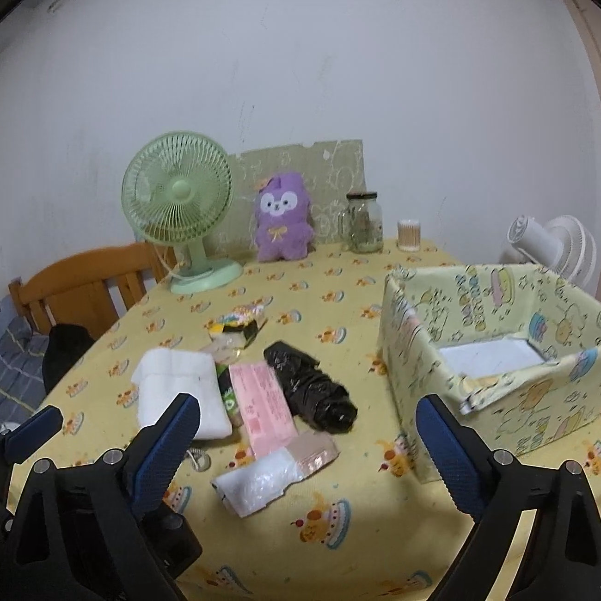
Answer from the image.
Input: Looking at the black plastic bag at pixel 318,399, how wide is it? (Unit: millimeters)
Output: ~42 mm
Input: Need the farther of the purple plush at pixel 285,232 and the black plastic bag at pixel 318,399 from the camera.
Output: the purple plush
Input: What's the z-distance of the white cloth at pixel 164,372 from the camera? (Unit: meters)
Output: ~0.212 m
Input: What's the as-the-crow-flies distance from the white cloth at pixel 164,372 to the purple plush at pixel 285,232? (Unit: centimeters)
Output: ~47.7 cm
